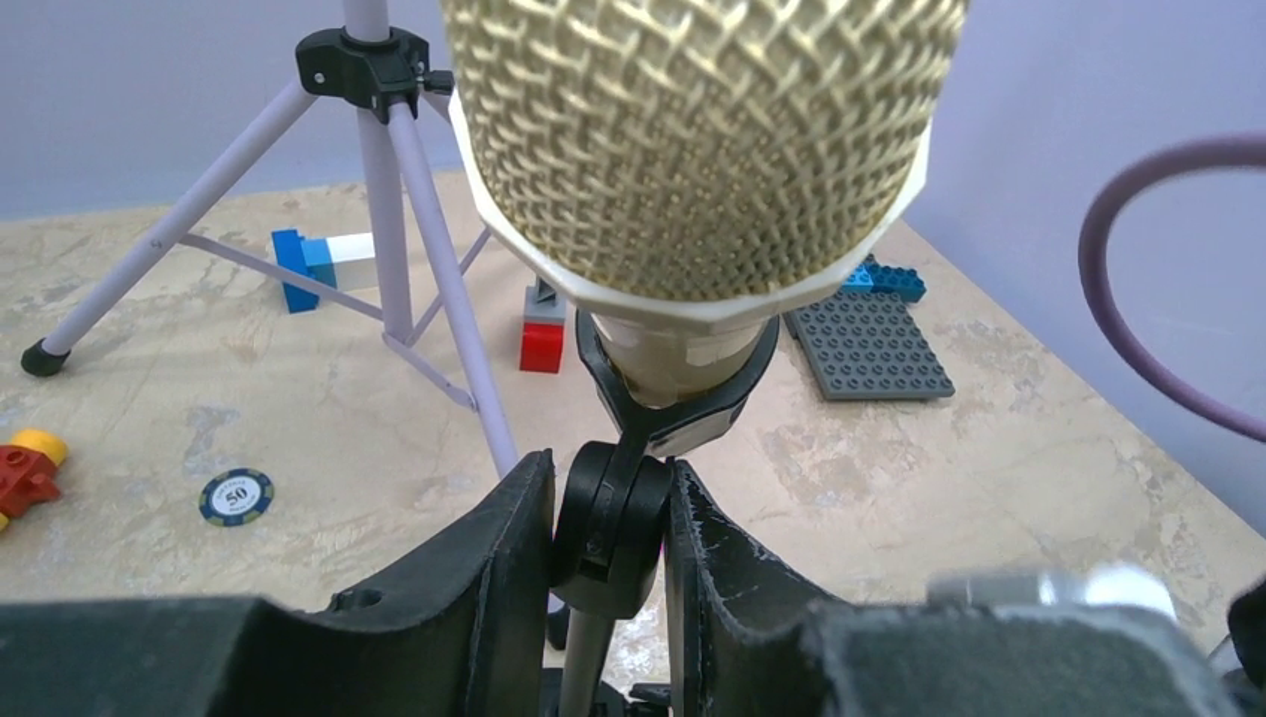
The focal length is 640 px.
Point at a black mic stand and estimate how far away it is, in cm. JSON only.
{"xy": [612, 516], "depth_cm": 11.5}
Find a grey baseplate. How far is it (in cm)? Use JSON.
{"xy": [872, 359], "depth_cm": 57.9}
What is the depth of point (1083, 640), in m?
0.032
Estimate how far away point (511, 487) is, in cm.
11.8
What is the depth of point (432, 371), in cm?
46.6
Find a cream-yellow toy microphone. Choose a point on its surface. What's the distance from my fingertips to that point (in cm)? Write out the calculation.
Where the fingertips would meet: pixel (608, 470), depth ≈ 14.8 cm
Cream-yellow toy microphone: pixel (691, 133), depth ≈ 6.1 cm
Ahead = object depth - fingertip depth = 6.1 - 14.8 = -8.7 cm
Right of the fingertips ≈ 1.3 cm
Down from the fingertips ≈ -4.6 cm
Total distance = sqrt(ahead^2 + right^2 + down^2) = sqrt((-8.7)^2 + 1.3^2 + (-4.6)^2) = 9.9 cm
